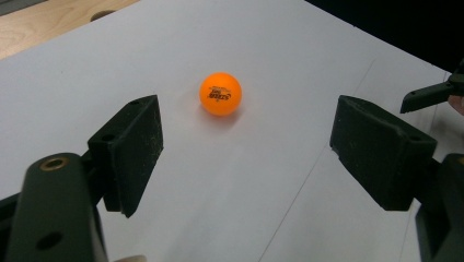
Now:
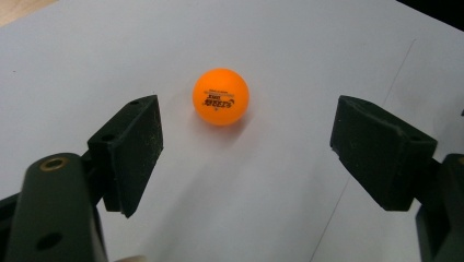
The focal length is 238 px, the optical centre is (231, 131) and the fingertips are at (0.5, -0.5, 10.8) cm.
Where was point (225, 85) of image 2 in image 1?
[224, 84]
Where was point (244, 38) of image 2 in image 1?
[239, 53]
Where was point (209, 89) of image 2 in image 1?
[212, 85]
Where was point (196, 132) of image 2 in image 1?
[200, 121]
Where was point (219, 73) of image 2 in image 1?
[220, 75]
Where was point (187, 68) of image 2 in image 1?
[193, 74]
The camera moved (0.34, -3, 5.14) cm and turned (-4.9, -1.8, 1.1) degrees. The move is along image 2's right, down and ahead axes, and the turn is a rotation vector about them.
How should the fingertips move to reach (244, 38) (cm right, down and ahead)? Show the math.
Same point in image 1: (239, 53)
Lens distortion: small
Corrected for the turn = (239, 53) rotated by (4.9, 1.8, -1.1) degrees = (245, 29)
Parallax in y = 29 − 38 = -9 px, too small to triangulate
Estimated depth ≈ 23.2 cm
Right of the camera = (x − centre x) × depth / focal length = (244 − 231) × 23.2 / 238 = 1.3 cm
Down from the camera = (y − centre y) × depth / focal length = (38 − 131) × 23.2 / 238 = -9.1 cm
From the fingertips = (right, down, depth) − fingertips = (1.3, -9.1, 23.2) − (0.5, -0.5, 10.8) = (0.8, -8.6, 12.4) cm
Between the fingers? no
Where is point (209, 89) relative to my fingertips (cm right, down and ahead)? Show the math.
Same point in image 1: (212, 85)
Lens distortion: small
Corrected for the turn = (212, 85) rotated by (4.9, 1.8, -1.1) degrees = (218, 64)
Parallax in y = 64 − 89 = -25 px
Pixels from centre = 64 − 131 = -67 px
Depth = (focal length × move down − pixels from centre × move ahead) / parallax = (238 × (-3) − (-67) × 5.14) / (-25) = (-714 − (-344.38)) / (-25) = -369.62 / (-25) = 14.8 cm
Right of the camera = (x − centre x) × depth / focal length = (209 − 231) × 14.8 / 238 = -1.4 cm
Down from the camera = (y − centre y) × depth / focal length = (89 − 131) × 14.8 / 238 = -2.6 cm
From the fingertips = (right, down, depth) − fingertips = (-1.4, -2.6, 14.8) − (0.5, -0.5, 10.8) = (-1.9, -2.1, 4.0) cm
Between the fingers? no
